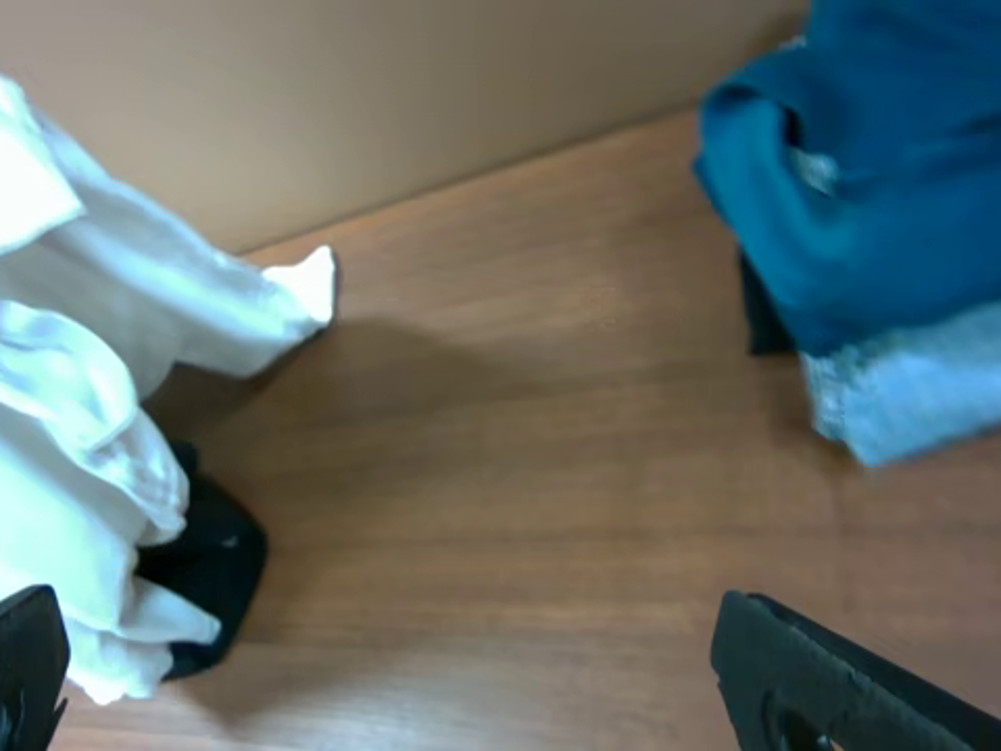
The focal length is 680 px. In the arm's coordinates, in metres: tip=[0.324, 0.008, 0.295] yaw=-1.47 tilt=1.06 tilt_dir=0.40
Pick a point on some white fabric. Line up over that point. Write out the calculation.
White fabric: pixel (5, 424)
Where the gripper would land: (700, 748)
Offset right in the image ≈ -0.286 m
Offset up in the image ≈ 0.143 m
Image right, in the arm's axes = (cos(yaw), sin(yaw)) = (cos(-1.47), sin(-1.47)) = (0.101, -0.995)
Image up, in the arm's axes = (-sin(yaw), cos(yaw)) = (0.995, 0.101)
Move = offset right · image right + offset up · image up = -0.286 · (0.101, -0.995) + 0.143 · (0.995, 0.101) = (0.113, 0.299) m
Target = tip + move = (0.324, 0.008) + (0.113, 0.299) = (0.437, 0.307) m
Distance to move = √(0.113² + 0.299²) = 0.320 m
Already lined up (within 0.02 m)? 0.320 ≥ 0.02, so no
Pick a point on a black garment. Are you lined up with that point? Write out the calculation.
Black garment: pixel (205, 566)
Where the gripper would land: (700, 748)
Offset right in the image ≈ -0.321 m
Offset up in the image ≈ 0.125 m
Image right, in the arm's axes = (cos(yaw), sin(yaw)) = (cos(-1.47), sin(-1.47)) = (0.101, -0.995)
Image up, in the arm's axes = (-sin(yaw), cos(yaw)) = (0.995, 0.101)
Move = offset right · image right + offset up · image up = -0.321 · (0.101, -0.995) + 0.125 · (0.995, 0.101) = (0.092, 0.332) m
Target = tip + move = (0.324, 0.008) + (0.092, 0.332) = (0.416, 0.340) m
Distance to move = √(0.092² + 0.332²) = 0.345 m
Lined up (within 0.02 m)? 0.345 ≥ 0.02, so no
